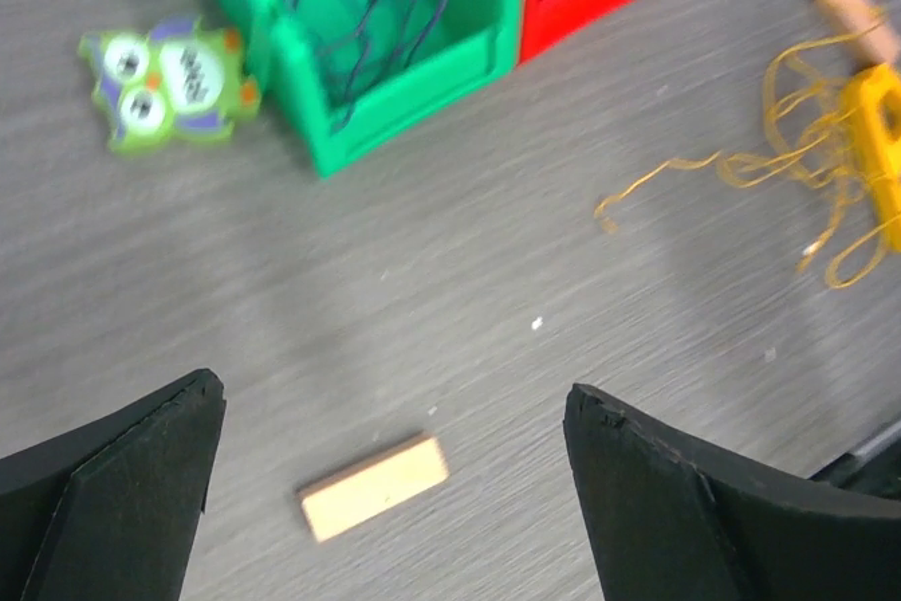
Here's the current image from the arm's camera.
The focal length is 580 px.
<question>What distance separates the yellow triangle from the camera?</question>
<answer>The camera's distance to the yellow triangle comes out to 0.421 meters.</answer>
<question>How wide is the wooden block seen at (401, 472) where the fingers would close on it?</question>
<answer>The width of the wooden block seen at (401, 472) is 0.028 meters.</answer>
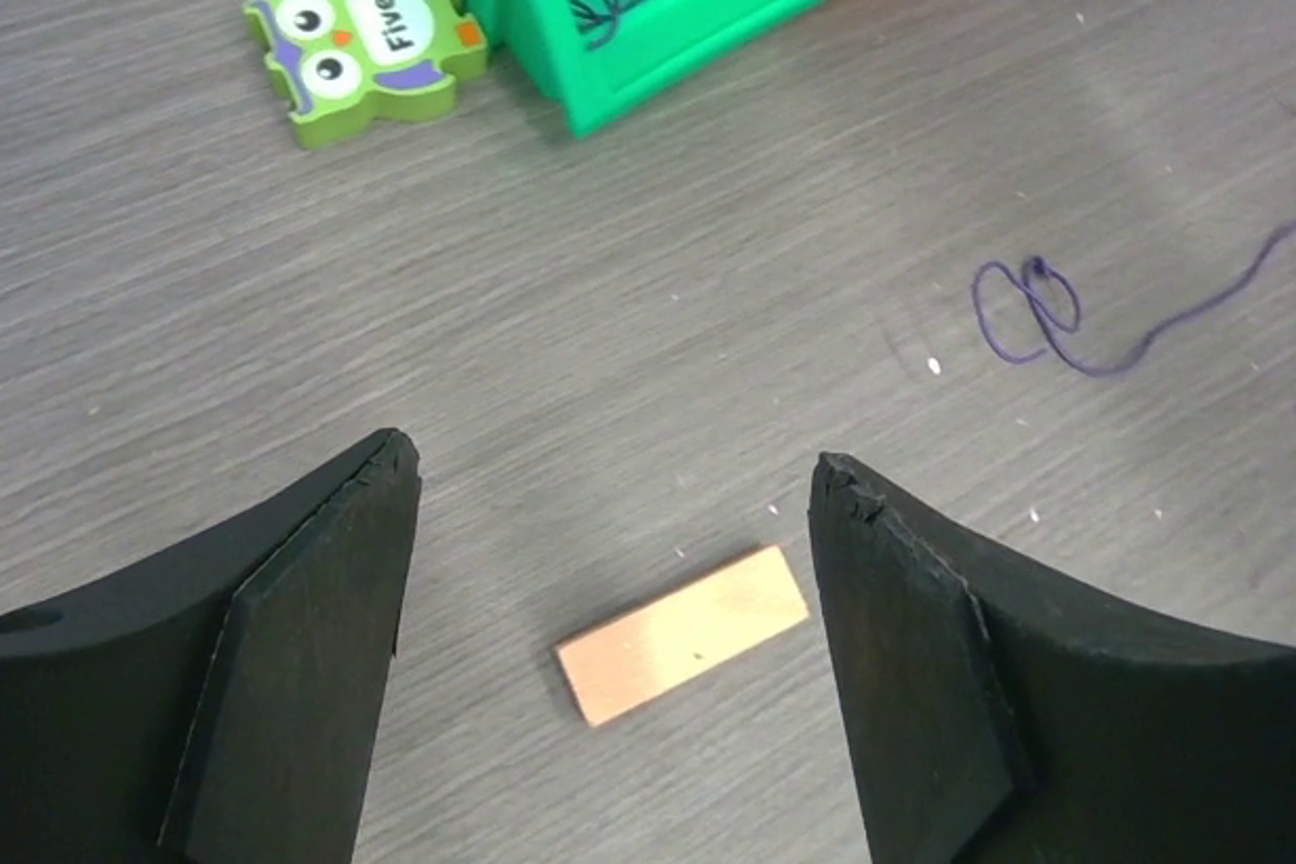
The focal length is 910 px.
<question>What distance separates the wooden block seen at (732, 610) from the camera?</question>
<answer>The camera's distance to the wooden block seen at (732, 610) comes out to 0.275 meters.</answer>
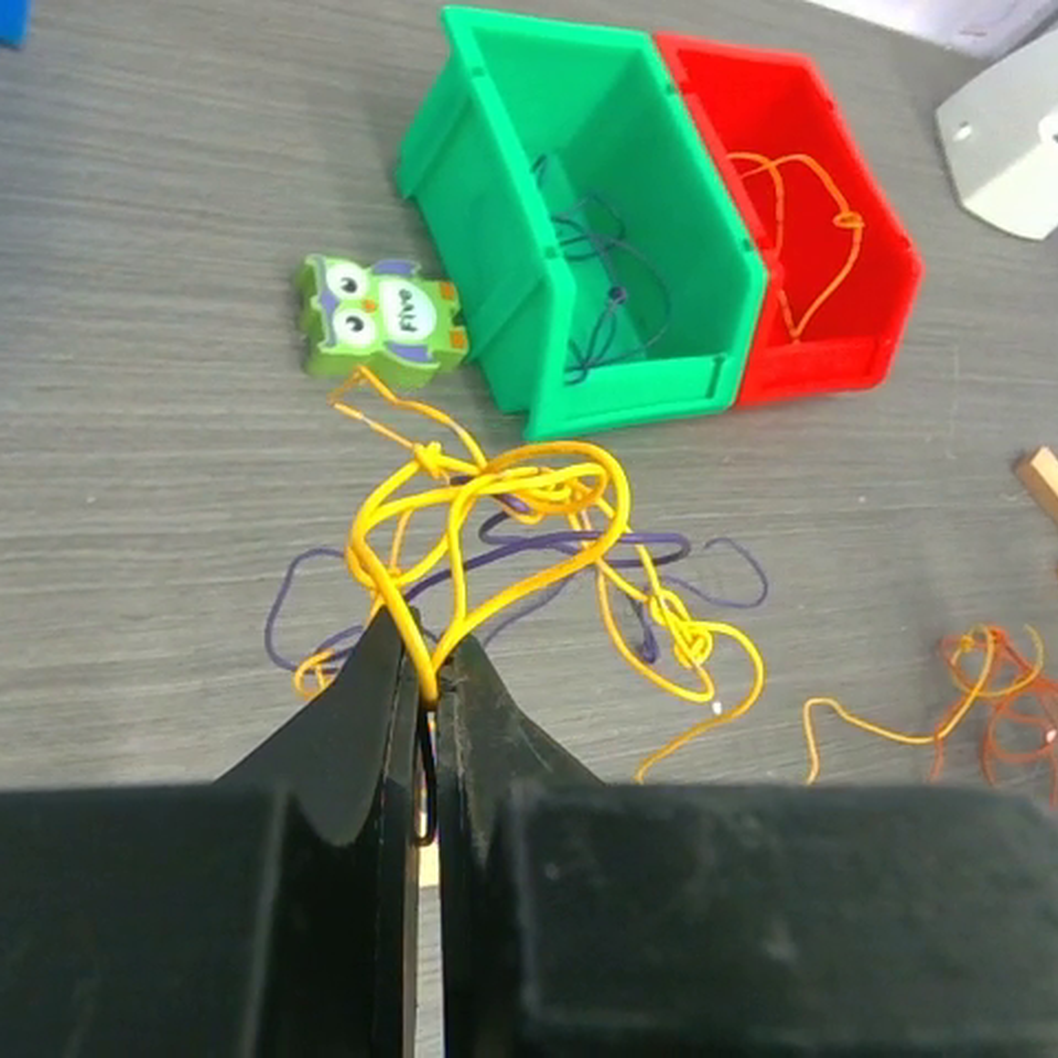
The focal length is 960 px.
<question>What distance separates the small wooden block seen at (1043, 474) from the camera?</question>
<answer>The camera's distance to the small wooden block seen at (1043, 474) comes out to 0.583 meters.</answer>
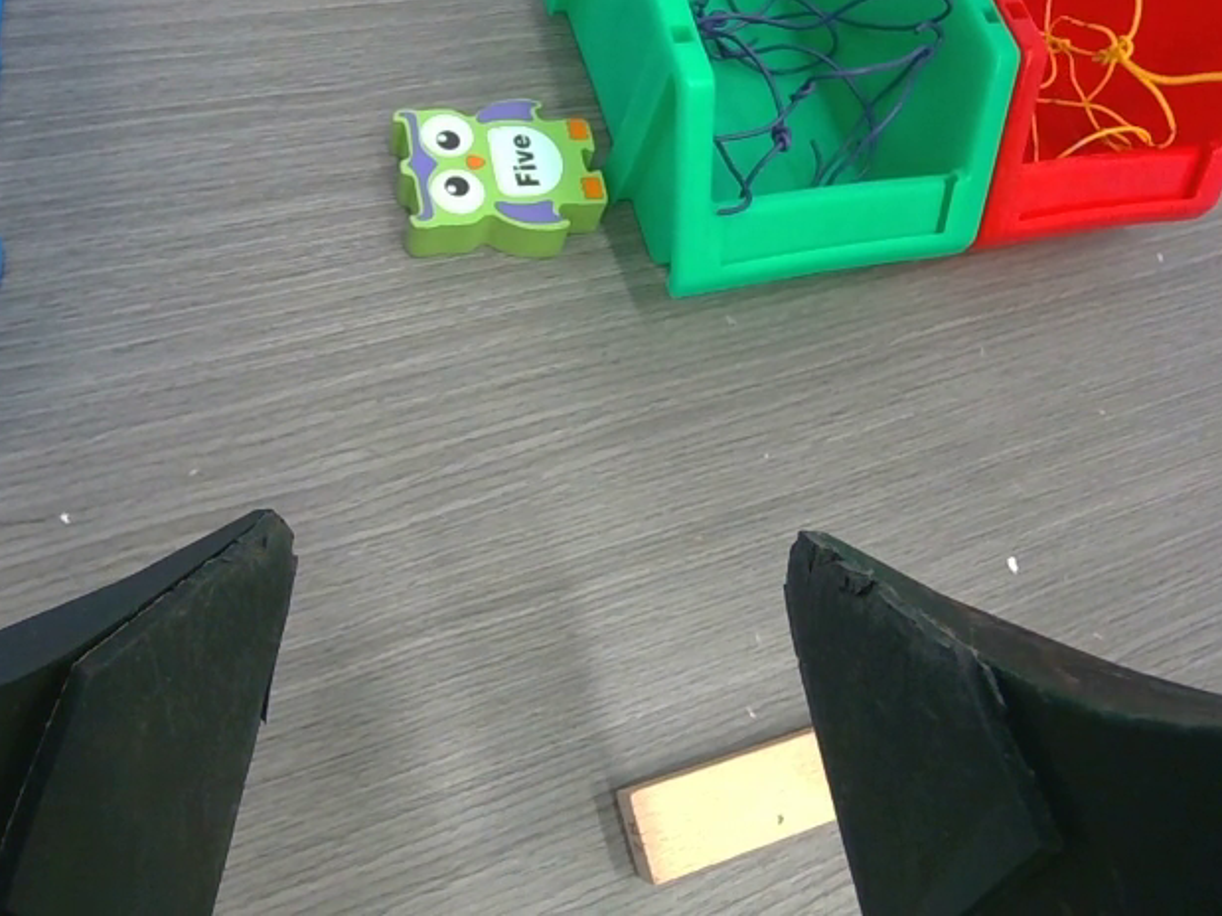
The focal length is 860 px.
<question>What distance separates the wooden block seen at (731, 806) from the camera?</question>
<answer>The camera's distance to the wooden block seen at (731, 806) comes out to 0.236 meters.</answer>
